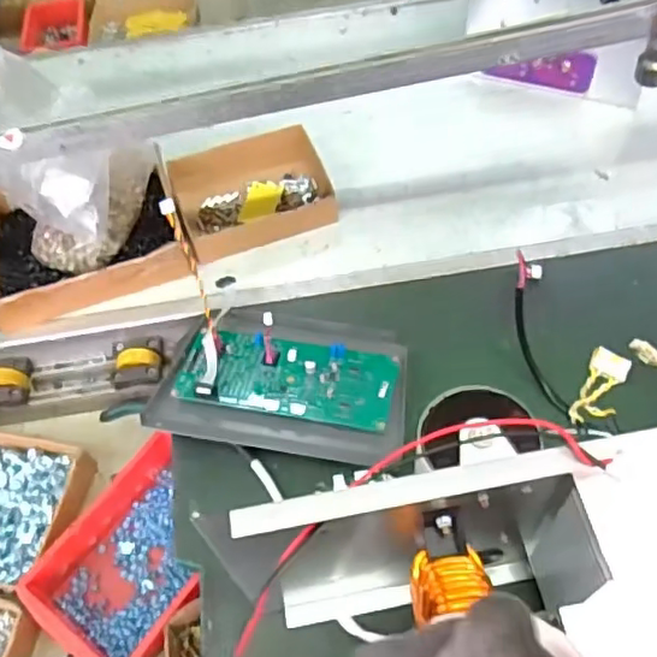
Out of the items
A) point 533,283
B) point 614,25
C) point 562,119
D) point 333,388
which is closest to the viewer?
point 614,25

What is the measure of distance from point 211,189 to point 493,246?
34.2 cm

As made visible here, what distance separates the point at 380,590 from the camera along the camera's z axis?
557mm

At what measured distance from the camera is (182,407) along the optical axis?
62.3cm

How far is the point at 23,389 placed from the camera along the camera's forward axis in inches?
29.23

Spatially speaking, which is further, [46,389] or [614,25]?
[46,389]

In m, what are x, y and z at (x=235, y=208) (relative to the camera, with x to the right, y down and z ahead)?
(-0.111, -0.142, 0.800)

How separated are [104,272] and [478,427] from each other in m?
0.462

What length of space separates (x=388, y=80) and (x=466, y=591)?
366 mm

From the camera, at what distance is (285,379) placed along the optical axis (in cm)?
62.7

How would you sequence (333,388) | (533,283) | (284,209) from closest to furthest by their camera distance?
(333,388) → (533,283) → (284,209)

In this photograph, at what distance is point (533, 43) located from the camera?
50.0 centimetres

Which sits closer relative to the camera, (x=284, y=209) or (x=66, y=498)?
(x=66, y=498)

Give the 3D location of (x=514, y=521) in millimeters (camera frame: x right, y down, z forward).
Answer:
(142, 148, 516)

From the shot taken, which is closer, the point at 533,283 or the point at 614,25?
the point at 614,25

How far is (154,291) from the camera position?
74.7cm

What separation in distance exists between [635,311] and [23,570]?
2.145ft

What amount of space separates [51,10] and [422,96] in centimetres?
73.2

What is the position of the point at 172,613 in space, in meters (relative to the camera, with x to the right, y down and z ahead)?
(-0.135, 0.247, 0.585)

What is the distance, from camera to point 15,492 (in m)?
0.697

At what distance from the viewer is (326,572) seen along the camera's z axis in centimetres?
55.1

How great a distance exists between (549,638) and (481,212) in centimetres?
54.9

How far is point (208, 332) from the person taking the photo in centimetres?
65.2
